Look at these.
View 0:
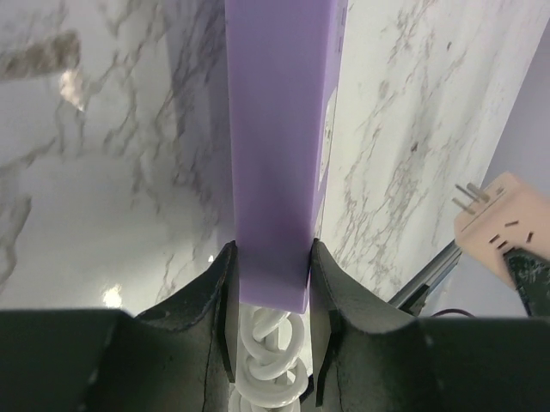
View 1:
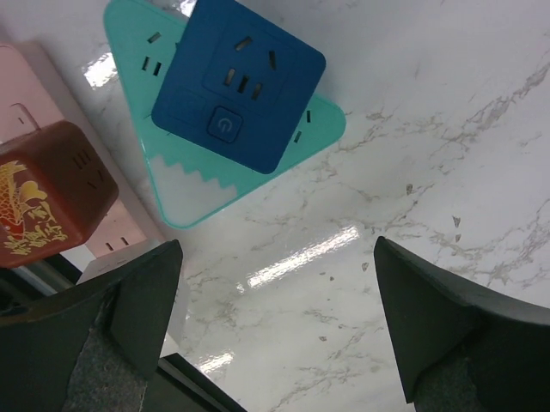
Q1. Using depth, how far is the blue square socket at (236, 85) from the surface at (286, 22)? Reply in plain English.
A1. A string stretched from the blue square socket at (236, 85) to the surface at (286, 22) would measure 98 millimetres.

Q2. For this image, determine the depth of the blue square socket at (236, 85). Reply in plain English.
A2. From where the picture was taken, the blue square socket at (236, 85) is about 141 millimetres away.

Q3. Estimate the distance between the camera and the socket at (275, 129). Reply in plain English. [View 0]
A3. Along the camera's viewing axis, the socket at (275, 129) is 107 millimetres out.

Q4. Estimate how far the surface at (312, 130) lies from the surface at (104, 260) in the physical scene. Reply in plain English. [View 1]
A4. Measured point to point, the surface at (104, 260) and the surface at (312, 130) are 175 millimetres apart.

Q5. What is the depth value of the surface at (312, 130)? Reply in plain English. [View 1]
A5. The surface at (312, 130) is at a depth of 213 millimetres.

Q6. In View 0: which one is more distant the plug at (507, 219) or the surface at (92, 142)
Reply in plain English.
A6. In terms of distance to the camera, between the plug at (507, 219) and the surface at (92, 142) the larger belongs to the plug at (507, 219).

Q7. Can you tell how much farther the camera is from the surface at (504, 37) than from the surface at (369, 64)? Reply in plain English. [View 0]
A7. The depth of the surface at (504, 37) exceeds that of the surface at (369, 64) by 163 millimetres.

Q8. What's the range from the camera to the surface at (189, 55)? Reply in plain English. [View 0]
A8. The range from the camera to the surface at (189, 55) is 119 millimetres.

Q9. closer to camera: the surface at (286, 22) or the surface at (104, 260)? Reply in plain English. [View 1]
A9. Between the surface at (286, 22) and the surface at (104, 260), the lens is nearest to the surface at (286, 22).

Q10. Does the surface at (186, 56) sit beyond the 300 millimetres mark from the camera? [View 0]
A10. no

